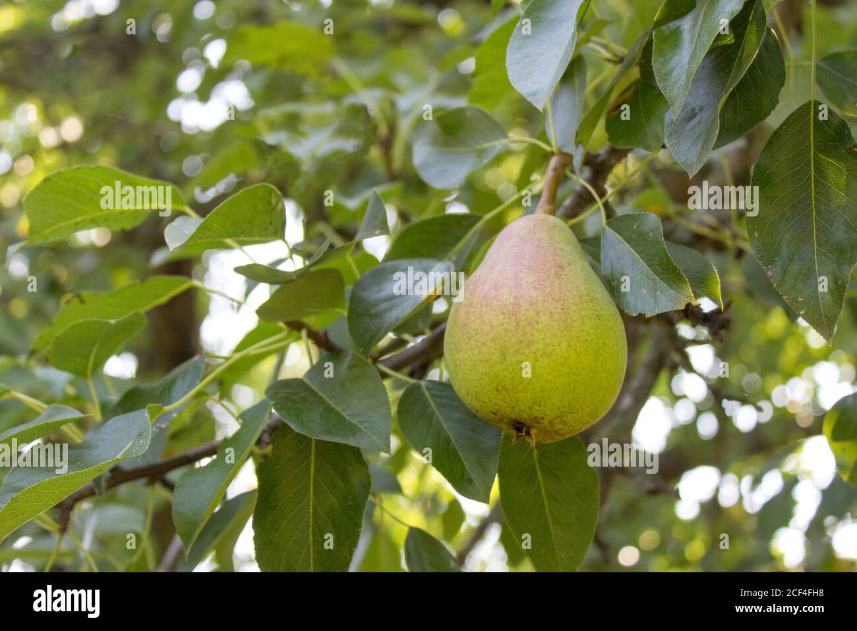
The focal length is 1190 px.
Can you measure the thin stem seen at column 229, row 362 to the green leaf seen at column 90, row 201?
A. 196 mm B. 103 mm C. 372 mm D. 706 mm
B
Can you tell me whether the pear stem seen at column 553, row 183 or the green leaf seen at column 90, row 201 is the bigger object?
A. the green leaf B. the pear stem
A
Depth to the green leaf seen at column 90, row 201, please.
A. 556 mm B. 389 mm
A
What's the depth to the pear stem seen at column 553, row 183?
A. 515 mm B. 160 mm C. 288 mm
A
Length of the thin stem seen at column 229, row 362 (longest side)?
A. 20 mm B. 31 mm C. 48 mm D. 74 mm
D
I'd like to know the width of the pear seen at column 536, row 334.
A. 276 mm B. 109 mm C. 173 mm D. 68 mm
D
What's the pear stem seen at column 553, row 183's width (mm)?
7 mm
